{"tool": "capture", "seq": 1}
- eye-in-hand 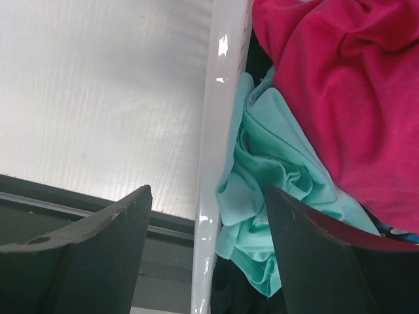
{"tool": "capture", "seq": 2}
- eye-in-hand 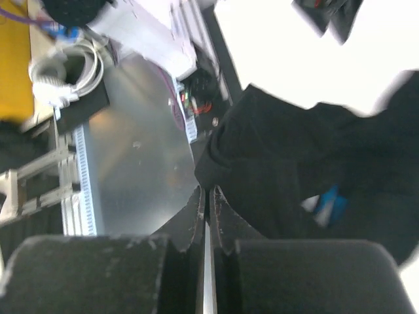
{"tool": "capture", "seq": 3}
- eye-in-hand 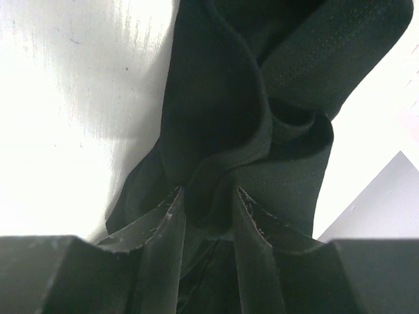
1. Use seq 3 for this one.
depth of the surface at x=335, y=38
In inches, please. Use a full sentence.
The camera sees the surface at x=335, y=38 at a depth of 4.5 inches.
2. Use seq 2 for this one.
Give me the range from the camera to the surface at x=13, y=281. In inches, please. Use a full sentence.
Along the camera's viewing axis, the surface at x=13, y=281 is 1.2 inches out.
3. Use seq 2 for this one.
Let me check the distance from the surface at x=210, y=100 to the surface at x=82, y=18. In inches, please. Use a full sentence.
distance from the surface at x=210, y=100 to the surface at x=82, y=18 is roughly 13.5 inches
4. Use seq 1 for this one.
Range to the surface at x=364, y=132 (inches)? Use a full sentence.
The z-distance from the camera to the surface at x=364, y=132 is 5.9 inches.
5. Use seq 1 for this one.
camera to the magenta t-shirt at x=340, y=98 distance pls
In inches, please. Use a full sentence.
Along the camera's viewing axis, the magenta t-shirt at x=340, y=98 is 6.0 inches out.
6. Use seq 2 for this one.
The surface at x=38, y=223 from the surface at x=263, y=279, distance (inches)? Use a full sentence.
The Euclidean distance from the surface at x=38, y=223 to the surface at x=263, y=279 measures 37.8 inches.
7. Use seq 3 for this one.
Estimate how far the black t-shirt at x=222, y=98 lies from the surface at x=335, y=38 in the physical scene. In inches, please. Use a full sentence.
The distance of the surface at x=335, y=38 from the black t-shirt at x=222, y=98 is about 2.2 inches.
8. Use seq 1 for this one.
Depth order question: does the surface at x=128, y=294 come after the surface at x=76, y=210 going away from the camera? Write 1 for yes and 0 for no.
0
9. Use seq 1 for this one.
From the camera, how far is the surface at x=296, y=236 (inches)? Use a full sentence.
The surface at x=296, y=236 sits 3.9 inches from the camera.
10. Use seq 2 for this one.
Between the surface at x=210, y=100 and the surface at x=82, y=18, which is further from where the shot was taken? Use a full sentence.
Between the surface at x=82, y=18 and the surface at x=210, y=100, the one lying at greater depth is the surface at x=210, y=100.
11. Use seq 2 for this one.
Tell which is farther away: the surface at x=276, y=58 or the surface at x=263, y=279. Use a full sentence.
Measured from the camera, the farther of the surface at x=276, y=58 and the surface at x=263, y=279 is the surface at x=276, y=58.
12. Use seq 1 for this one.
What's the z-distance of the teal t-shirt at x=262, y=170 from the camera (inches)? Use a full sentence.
From the lens, the teal t-shirt at x=262, y=170 is about 6.2 inches away.
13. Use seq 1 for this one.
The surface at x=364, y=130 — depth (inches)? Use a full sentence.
Seen from the camera, the surface at x=364, y=130 lies at a depth of 5.9 inches.
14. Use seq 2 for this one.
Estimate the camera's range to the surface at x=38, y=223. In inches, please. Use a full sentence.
The surface at x=38, y=223 is at a depth of 31.3 inches.
